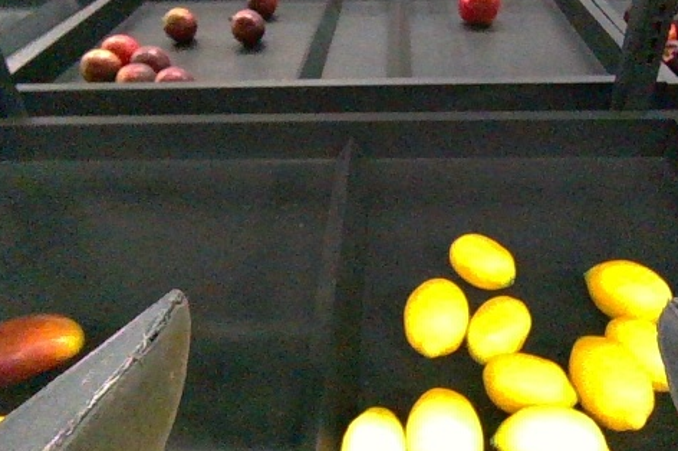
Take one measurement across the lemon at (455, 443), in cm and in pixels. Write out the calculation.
Physical span ≈ 6.7 cm
Edge pixels: (405, 443), (484, 443)
Apparent span = 484 − 405 = 79 px
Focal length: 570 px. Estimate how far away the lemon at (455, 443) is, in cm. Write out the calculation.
Depth = focal length × physical span ÷ apparent span = 570 × 6.7 ÷ 79 = 48.3 cm
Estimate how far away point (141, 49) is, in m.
1.130
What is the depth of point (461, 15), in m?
1.401
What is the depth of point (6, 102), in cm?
94.7
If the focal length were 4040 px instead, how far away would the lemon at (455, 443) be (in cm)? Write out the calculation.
Depth = focal length × physical span ÷ apparent span = 4040 × 6.7 ÷ 79 = 342.6 cm
